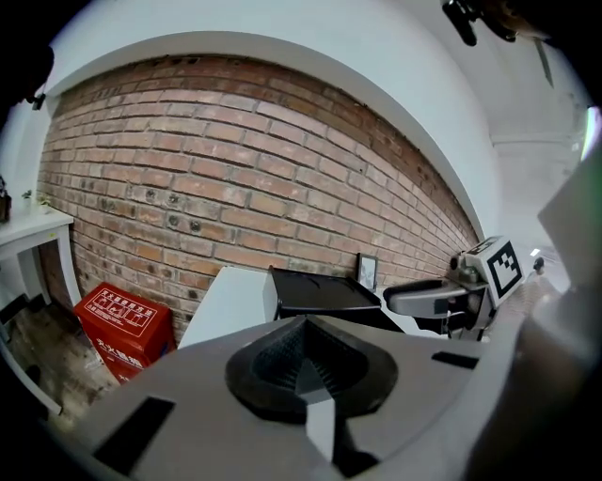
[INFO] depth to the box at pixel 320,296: 0.269 meters
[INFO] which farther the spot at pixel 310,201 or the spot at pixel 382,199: the spot at pixel 382,199
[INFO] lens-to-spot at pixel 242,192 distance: 0.381 meters
